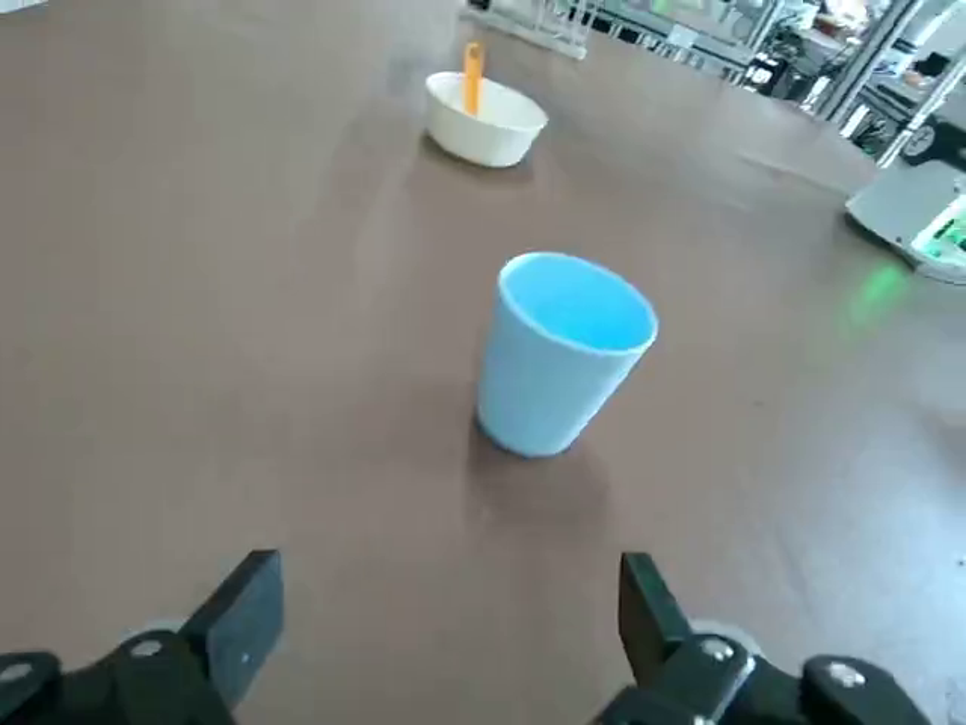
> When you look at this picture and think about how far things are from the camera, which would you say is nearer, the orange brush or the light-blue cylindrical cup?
light-blue cylindrical cup
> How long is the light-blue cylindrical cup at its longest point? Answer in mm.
103
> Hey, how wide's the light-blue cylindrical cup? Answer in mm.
67
